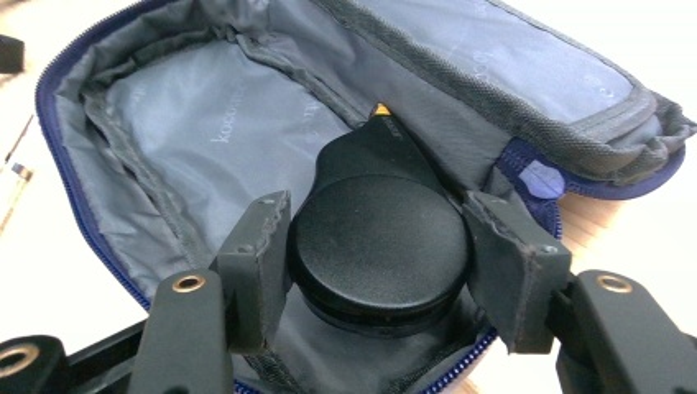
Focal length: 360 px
Quick one: depth of the open pouch near (165, 123), in centimeters? Tell me briefly.
Estimated at 17.5 centimetres.

hey which is further back, the round black case near (378, 247) or point (599, 28)
Answer in a sentence.
Point (599, 28) is deeper.

From this vantage point, how far off is point (567, 140), in centimeters? Tell me briefly.
Maybe 10.0 centimetres.

If you measured from the camera, would point (321, 122) or point (477, 158) be closer? Answer in a sentence.
Point (477, 158) is in front.

